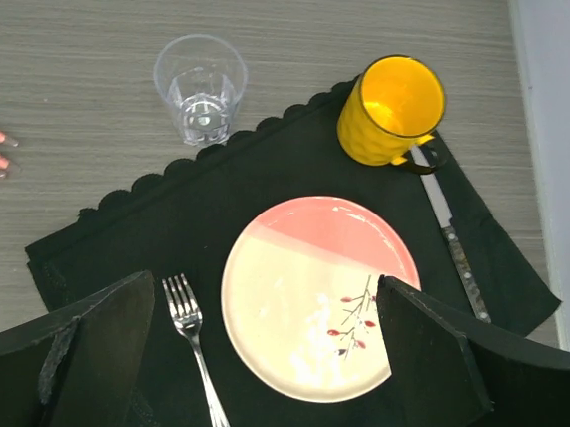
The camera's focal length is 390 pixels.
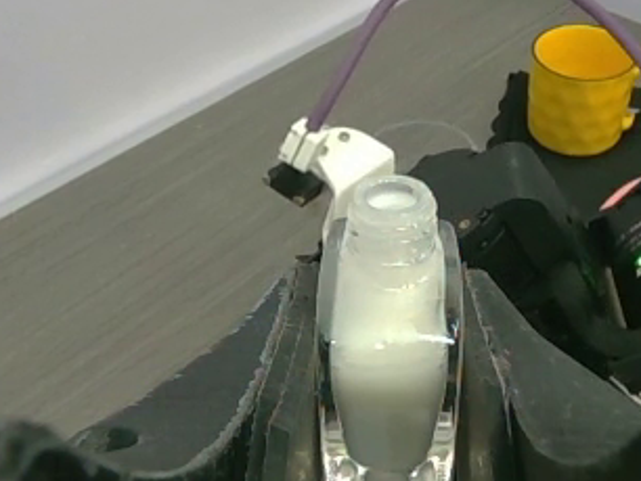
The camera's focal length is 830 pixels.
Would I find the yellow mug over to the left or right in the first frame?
right
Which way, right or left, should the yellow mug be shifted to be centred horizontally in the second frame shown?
left
